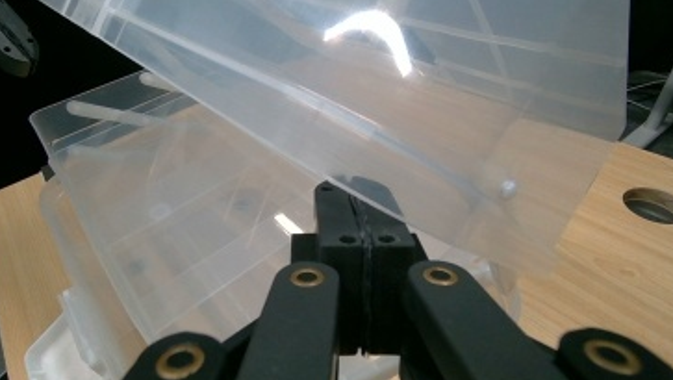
Checking: how far is pixel (62,330) from my camera right now? Answer in millimeters. No need to be exact.
=> 247 mm.
Which of pixel (594,251) or pixel (89,280) is the shorter distance from the camera?
=> Pixel (89,280).
Which one is more in the foreground, pixel (49,323) or pixel (23,264)?
=> Pixel (49,323).
what is the distance from camera to pixel (4,247) minus the distance to pixel (609,325)
Answer in millimeters. No need to be exact.
=> 104 mm.
how far apart pixel (62,330) and pixel (23,264)
Answer in millimeters. No need to be exact.
=> 201 mm.
